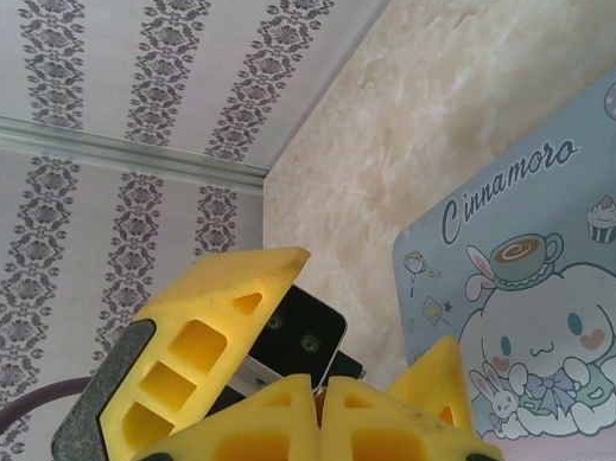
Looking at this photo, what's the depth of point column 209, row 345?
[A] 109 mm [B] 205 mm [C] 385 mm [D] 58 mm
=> A
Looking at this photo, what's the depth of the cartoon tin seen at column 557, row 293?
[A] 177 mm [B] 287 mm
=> A
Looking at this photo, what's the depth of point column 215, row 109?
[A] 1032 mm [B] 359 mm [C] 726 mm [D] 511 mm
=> C
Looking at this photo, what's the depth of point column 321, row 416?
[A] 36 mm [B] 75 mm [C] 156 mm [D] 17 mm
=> B
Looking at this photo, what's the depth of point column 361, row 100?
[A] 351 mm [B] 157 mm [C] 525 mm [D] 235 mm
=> C
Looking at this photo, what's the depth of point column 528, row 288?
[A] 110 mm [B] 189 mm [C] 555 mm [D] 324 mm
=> B
